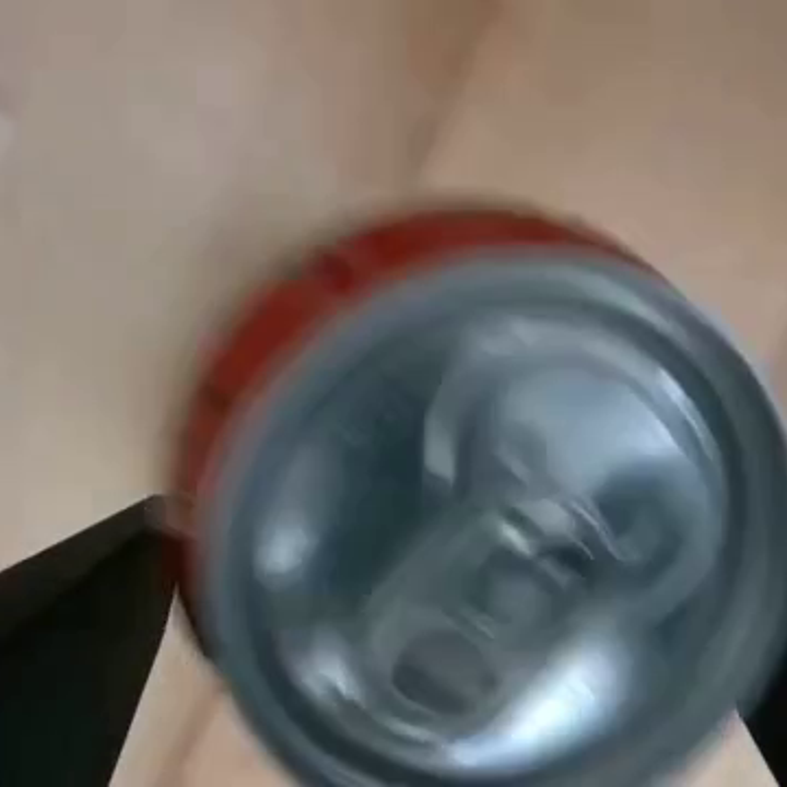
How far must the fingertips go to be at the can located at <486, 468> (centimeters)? Approximately 3.4 cm
